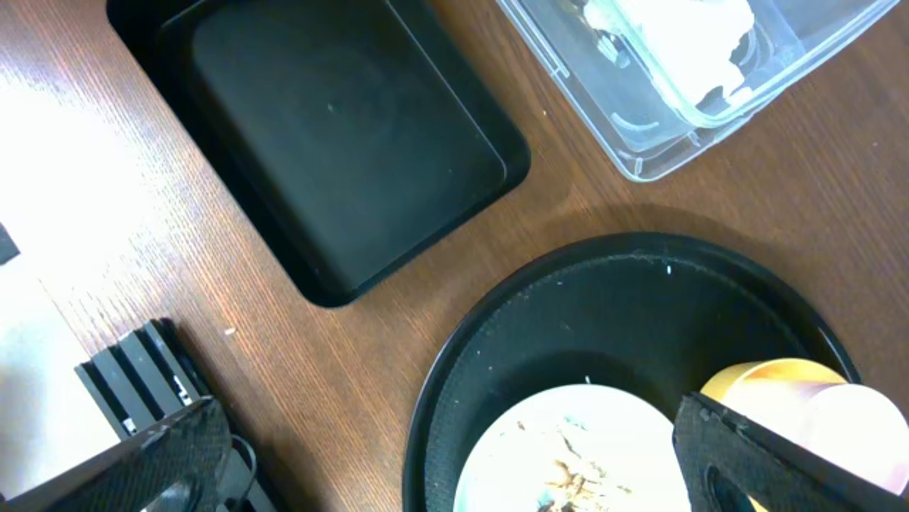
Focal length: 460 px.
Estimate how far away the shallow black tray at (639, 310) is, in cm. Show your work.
True size ≈ 30.7 cm
Opposite edges: (417, 407), (792, 288)
Size in pixels = √((792 − 417)² + (407 − 288)²) = 393 px
Depth = focal length × true size / size in pixels = 460 × 30.7 / 393 = 35.9 cm
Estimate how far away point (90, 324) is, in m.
0.337
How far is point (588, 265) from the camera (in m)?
0.363
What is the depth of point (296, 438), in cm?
34.3
